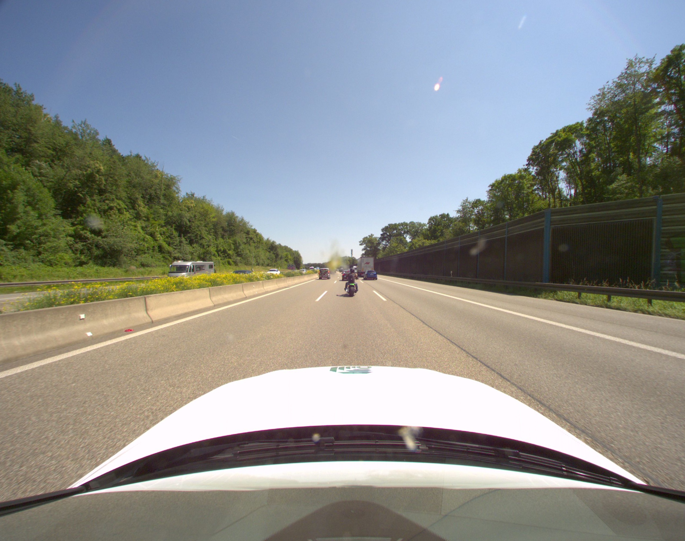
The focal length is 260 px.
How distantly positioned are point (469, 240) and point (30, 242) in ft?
148

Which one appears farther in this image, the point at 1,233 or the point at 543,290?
the point at 1,233

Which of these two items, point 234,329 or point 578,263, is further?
point 578,263

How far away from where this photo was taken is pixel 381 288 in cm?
2103

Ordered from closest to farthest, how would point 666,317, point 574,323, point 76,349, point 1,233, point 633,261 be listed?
point 76,349 → point 574,323 → point 666,317 → point 633,261 → point 1,233

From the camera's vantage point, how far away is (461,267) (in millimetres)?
26200

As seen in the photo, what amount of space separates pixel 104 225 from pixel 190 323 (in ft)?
136

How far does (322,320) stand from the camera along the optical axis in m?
7.77

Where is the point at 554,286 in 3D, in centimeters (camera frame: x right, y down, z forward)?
(1030, 84, 1276)

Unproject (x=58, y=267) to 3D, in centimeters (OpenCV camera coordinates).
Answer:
(-3156, -17, 2796)

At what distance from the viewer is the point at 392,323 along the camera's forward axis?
7228 millimetres

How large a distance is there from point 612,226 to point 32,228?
5060 cm

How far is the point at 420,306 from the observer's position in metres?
10.2

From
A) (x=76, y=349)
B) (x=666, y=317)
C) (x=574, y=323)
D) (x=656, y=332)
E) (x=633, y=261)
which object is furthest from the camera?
(x=633, y=261)

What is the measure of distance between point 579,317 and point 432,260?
27.8 metres

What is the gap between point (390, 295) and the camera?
15.0m

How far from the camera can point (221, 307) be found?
10.9 meters

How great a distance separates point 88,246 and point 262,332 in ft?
144

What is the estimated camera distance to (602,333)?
5746 millimetres

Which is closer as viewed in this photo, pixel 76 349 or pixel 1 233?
pixel 76 349

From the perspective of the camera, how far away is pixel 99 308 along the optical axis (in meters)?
6.23

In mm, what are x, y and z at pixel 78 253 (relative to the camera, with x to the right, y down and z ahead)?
(-35249, -1962, 33596)

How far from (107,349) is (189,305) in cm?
468
